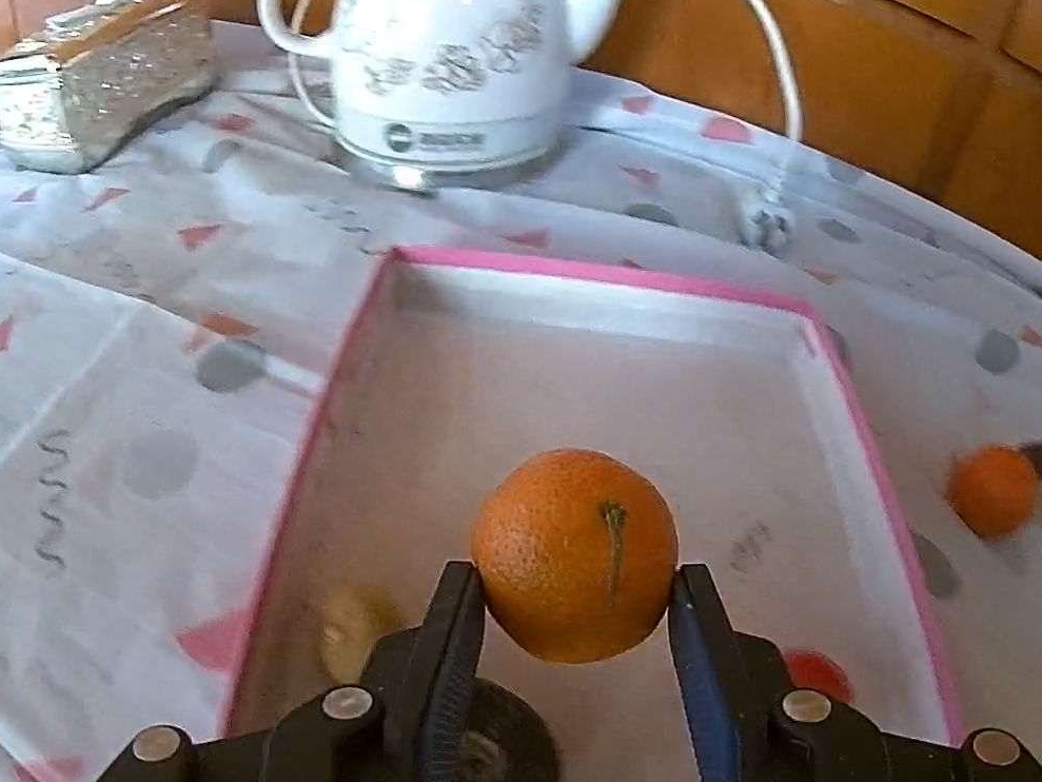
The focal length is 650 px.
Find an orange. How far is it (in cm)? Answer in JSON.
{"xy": [574, 555], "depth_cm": 10.6}
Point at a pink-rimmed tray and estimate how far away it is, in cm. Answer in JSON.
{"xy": [867, 464], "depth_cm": 21.5}
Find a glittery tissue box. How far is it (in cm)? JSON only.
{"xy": [100, 86], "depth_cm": 31.7}
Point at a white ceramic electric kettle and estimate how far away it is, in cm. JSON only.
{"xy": [453, 44], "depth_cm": 29.3}
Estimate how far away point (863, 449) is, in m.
0.219
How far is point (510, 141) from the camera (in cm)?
35.0
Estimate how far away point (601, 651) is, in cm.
11.1
